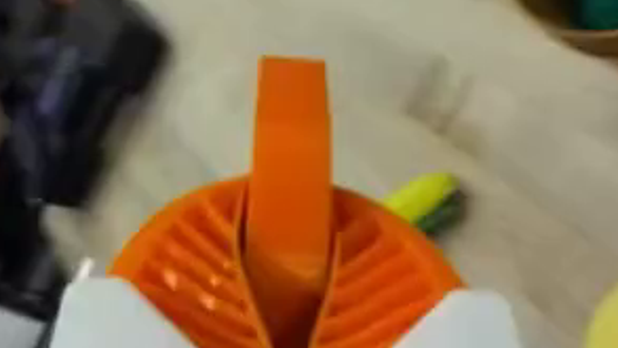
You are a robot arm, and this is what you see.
line length the surface at (133,66) to the yellow-green vegetable @ (420,201) ... 17.9 inches
the yellow-green vegetable @ (420,201) z-depth ... 18.5 inches
distance from camera to the surface at (593,136) ... 17.1 inches
closer to camera (the surface at (374,51) vs the surface at (547,17)) ... The surface at (547,17)
the surface at (422,49) to the surface at (374,51) straight line ... 1.9 inches
